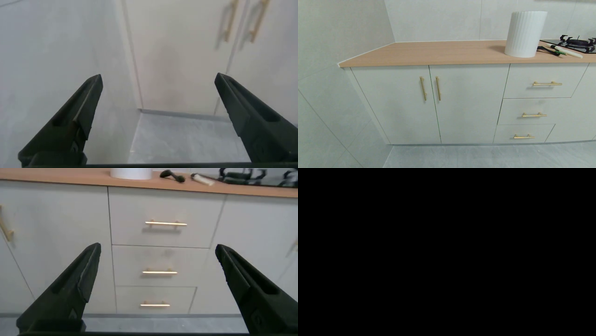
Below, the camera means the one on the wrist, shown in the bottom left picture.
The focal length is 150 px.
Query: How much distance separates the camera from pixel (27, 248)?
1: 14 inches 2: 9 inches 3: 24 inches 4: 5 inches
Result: 3
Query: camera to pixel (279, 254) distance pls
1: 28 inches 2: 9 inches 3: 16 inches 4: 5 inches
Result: 1
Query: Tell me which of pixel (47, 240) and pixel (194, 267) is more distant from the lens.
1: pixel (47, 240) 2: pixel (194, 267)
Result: 2
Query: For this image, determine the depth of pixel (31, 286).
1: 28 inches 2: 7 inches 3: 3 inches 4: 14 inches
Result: 1
